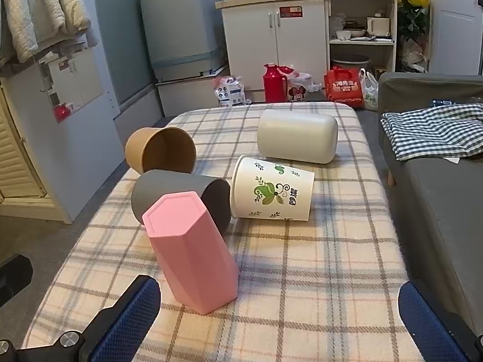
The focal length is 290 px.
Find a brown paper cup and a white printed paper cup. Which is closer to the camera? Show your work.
Brown paper cup: at (168, 149), depth ~ 39.8 cm
White printed paper cup: at (266, 189), depth ~ 28.6 cm
Comparison: 28.6 < 39.8
Answer: white printed paper cup
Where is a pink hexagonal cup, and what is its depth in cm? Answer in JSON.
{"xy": [199, 266], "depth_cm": 20.5}
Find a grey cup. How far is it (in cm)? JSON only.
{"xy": [153, 185], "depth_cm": 28.0}
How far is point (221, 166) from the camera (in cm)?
42.5
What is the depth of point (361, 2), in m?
1.670
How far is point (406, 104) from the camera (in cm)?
100.1
